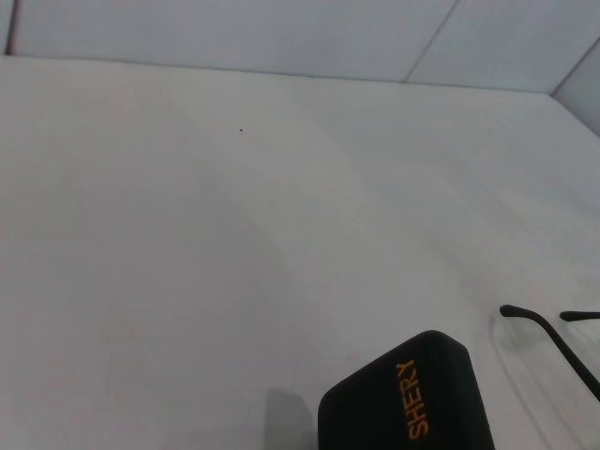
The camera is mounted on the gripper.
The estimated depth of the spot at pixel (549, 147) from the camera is 0.672 meters.
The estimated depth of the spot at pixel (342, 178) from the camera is 0.413 meters.
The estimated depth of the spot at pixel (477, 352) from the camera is 0.340 meters.
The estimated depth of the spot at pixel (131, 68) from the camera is 0.388 meters.
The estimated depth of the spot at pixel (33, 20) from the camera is 0.335 meters.
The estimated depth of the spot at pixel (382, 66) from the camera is 0.557 meters.
